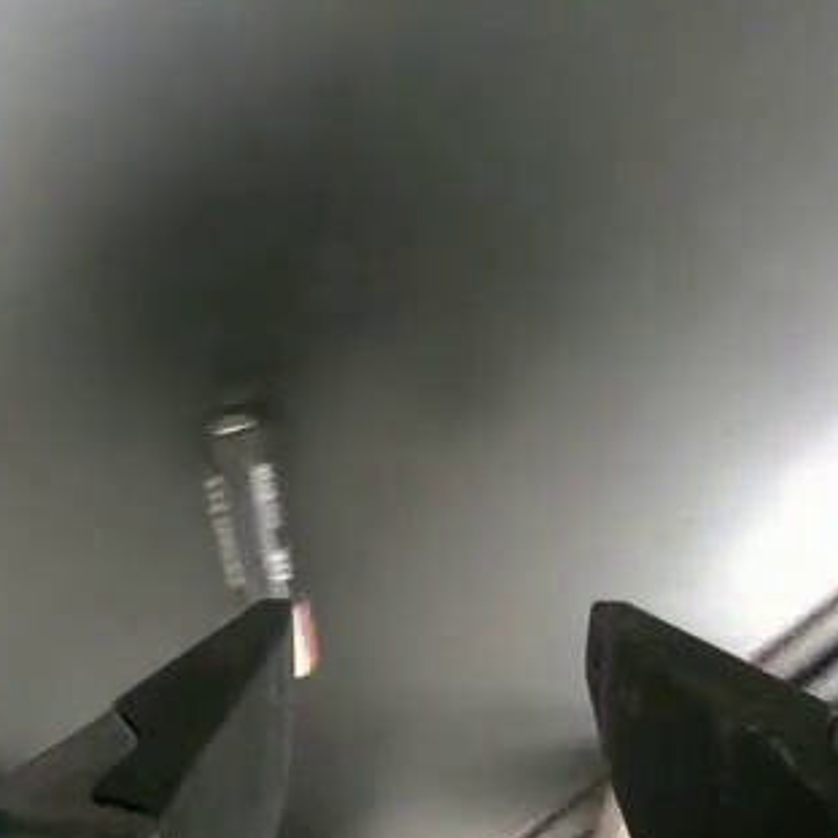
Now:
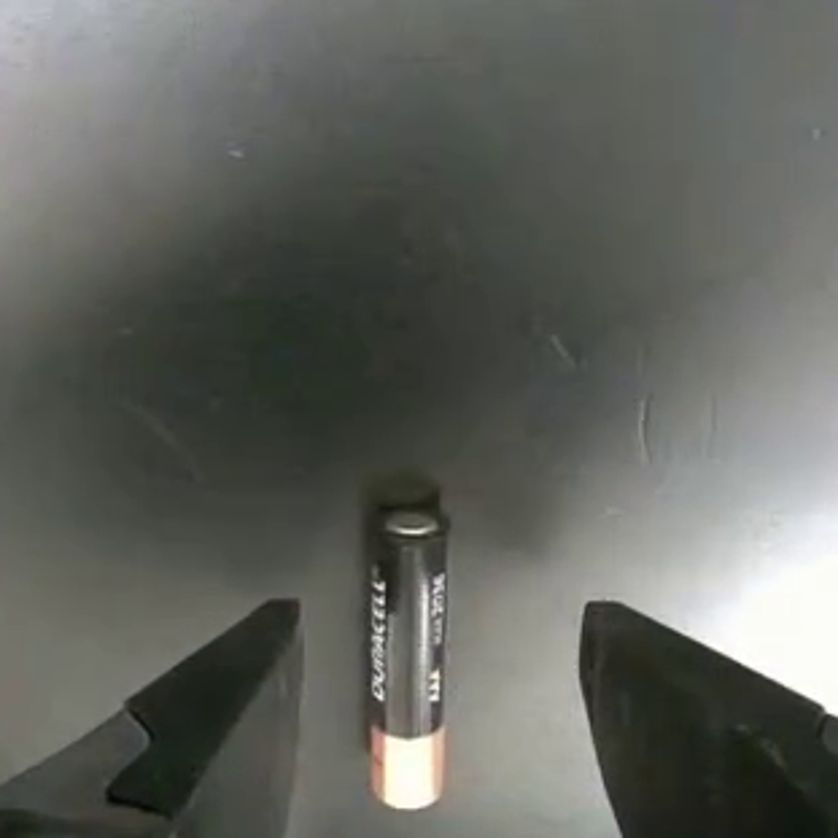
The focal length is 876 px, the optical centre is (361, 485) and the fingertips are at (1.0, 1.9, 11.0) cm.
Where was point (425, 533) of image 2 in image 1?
[244, 429]
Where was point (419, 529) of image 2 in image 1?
[236, 427]
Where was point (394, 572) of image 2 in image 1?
[223, 471]
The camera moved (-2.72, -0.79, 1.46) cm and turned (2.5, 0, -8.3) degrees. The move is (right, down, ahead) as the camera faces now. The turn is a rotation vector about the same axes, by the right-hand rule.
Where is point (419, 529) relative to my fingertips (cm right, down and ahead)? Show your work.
Same point in image 1: (236, 427)
Lens distortion: small
Without the rotation = (236, 427) rotated by (-2.5, 0, 8.3) degrees = (243, 448)
Shift in x = 243 − 419 = -176 px
Pixels from centre = 243 − 361 = -118 px
Depth = (focal length × move right − pixels from centre × move ahead) / shift = (876 × (-2.72) − (-118) × 1.46) / (-176) = (-2382.72 − (-172.28)) / (-176) = -2210.44 / (-176) = 12.6 cm
Right of the camera = (x − centre x) × depth / focal length = (419 − 361) × 12.6 / 876 = 0.8 cm
Down from the camera = (y − centre y) × depth / focal length = (529 − 485) × 12.6 / 876 = 0.6 cm
From the fingertips = (right, down, depth) − fingertips = (0.8, 0.6, 12.6) − (1.0, 1.9, 11.0) = (-0.2, -1.3, 1.6) cm
If I closed now, would that point be between the fingertips? no
